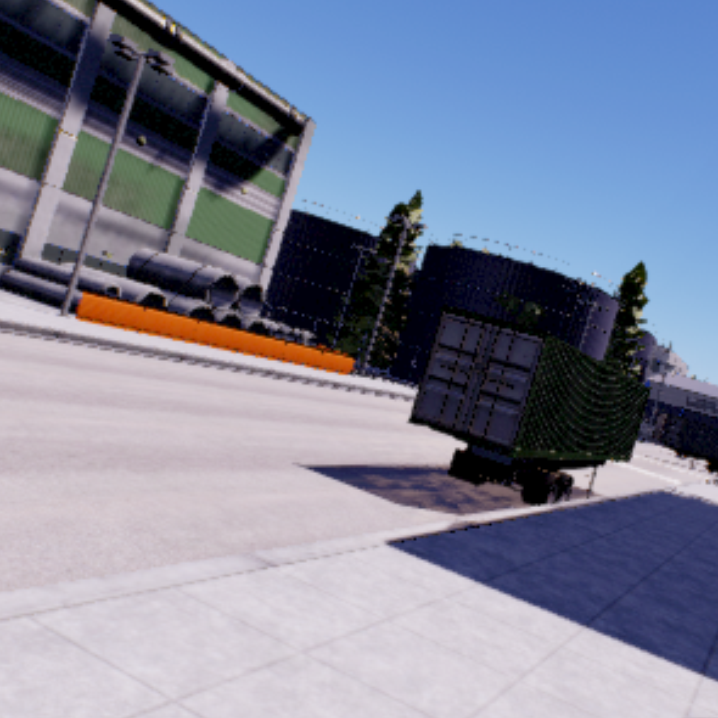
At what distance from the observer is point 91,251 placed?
135 ft

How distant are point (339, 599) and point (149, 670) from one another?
2342 millimetres

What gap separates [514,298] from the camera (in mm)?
62784

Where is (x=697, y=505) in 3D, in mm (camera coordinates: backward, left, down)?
(-25933, -11962, 5176)

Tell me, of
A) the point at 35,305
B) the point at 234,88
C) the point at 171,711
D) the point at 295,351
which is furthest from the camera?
the point at 234,88

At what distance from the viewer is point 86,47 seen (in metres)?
37.7

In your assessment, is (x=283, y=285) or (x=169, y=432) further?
(x=283, y=285)

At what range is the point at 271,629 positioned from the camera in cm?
597

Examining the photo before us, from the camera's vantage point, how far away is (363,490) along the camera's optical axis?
1376cm

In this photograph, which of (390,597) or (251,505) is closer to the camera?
(390,597)

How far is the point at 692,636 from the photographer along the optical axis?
8682 mm

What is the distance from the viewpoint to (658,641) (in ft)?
26.7

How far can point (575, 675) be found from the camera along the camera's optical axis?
651 centimetres

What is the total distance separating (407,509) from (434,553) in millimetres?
3610

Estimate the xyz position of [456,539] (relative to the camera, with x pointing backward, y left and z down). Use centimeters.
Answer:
(-1058, -138, 247)

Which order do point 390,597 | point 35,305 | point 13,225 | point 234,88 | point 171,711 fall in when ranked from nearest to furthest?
point 171,711 → point 390,597 → point 35,305 → point 13,225 → point 234,88

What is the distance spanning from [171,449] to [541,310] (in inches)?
2095

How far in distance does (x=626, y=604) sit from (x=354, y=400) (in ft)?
77.2

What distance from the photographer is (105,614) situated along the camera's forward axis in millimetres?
5560

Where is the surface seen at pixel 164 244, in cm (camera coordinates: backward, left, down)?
(-4472, 1024, -622)

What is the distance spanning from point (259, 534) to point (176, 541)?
1253mm

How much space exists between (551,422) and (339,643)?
10648 millimetres

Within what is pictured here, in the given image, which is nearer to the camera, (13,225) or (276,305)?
(13,225)
